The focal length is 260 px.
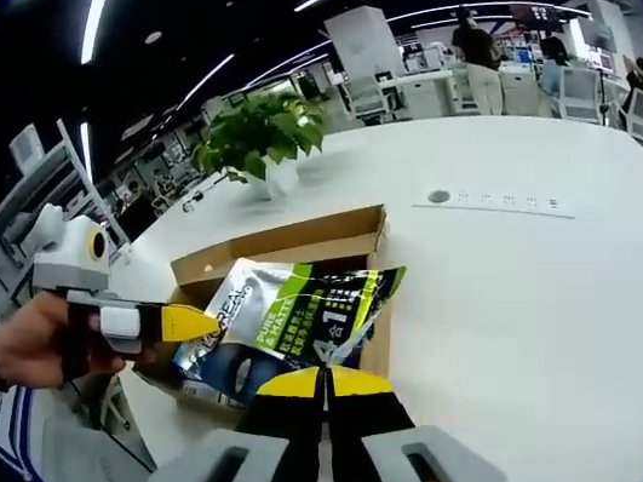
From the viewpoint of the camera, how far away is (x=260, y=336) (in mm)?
172

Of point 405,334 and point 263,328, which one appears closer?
point 263,328

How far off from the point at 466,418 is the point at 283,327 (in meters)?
0.18

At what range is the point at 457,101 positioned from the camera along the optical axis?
2.26 m

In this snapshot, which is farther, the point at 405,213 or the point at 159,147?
the point at 159,147

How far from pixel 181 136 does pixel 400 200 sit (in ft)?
21.63

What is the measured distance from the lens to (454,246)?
0.32 metres

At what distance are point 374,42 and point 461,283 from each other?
555.1 cm

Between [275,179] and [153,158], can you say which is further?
[153,158]

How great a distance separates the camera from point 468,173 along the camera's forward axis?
44.0cm

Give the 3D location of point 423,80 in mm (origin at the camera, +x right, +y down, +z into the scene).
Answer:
(1125, -1823, 2294)

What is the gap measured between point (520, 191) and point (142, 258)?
127.2cm

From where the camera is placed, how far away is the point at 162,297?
0.54 m

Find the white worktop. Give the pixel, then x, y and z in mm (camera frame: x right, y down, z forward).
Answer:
(517, 273), at (233, 34, 237)

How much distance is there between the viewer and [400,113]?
2968 mm

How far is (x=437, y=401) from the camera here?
177mm

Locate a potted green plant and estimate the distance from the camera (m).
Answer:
(257, 133), 0.570 m

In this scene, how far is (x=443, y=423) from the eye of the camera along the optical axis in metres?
0.16

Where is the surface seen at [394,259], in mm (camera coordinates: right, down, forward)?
(101, 25, 344)
